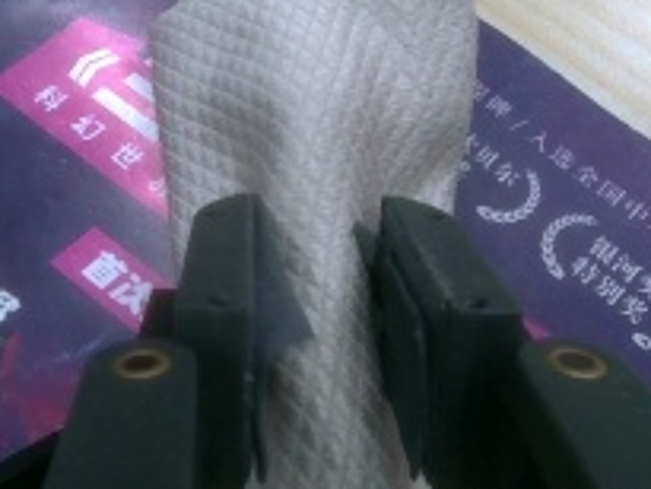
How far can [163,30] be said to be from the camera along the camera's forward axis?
0.381 feet

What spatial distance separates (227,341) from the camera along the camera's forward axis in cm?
7.2

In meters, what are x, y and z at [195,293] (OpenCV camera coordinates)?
(-0.014, 0.005, 0.074)

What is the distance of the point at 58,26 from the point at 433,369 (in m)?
0.106

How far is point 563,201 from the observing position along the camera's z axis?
13.3 centimetres

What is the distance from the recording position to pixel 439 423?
0.253 ft

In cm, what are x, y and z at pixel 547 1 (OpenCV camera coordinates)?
(5.0, -5.5, 16.0)

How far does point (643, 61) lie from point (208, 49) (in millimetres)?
101

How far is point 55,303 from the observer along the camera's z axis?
0.114 meters

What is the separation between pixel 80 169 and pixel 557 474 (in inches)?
3.76

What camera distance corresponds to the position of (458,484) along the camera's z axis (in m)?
0.079

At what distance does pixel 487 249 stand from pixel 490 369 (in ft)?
0.177

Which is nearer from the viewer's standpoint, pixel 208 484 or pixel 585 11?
pixel 208 484

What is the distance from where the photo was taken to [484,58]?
14.4 centimetres

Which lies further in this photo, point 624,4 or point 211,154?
point 624,4

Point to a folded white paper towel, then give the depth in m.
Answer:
(312, 84), 0.097 m

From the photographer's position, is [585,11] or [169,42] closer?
[169,42]

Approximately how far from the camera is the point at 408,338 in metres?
0.082
